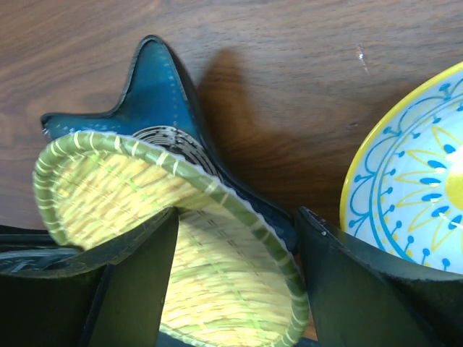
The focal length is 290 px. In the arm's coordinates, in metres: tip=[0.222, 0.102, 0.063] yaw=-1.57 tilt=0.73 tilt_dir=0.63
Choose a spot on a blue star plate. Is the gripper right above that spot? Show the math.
Blue star plate: at (402, 196)
Spot straight below the gripper: (234, 212)
Offset right in the image ≈ 0.077 m
Offset up in the image ≈ 0.010 m
Image right, in the arm's axes = (cos(yaw), sin(yaw)) = (cos(-1.57), sin(-1.57)) = (0.001, -1.000)
Image up, in the arm's axes = (-sin(yaw), cos(yaw)) = (1.000, 0.001)
Move = offset right × image right + offset up × image up = 0.077 × (0.001, -1.000) + 0.010 × (1.000, 0.001) = (0.010, -0.077) m
Goal = tip + move = (0.222, 0.102) + (0.010, -0.077) = (0.232, 0.025) m
Length of the move = √(0.010² + (-0.077)²) = 0.078 m
Lined up (within 0.02 m)? 0.078 ≥ 0.02, so no
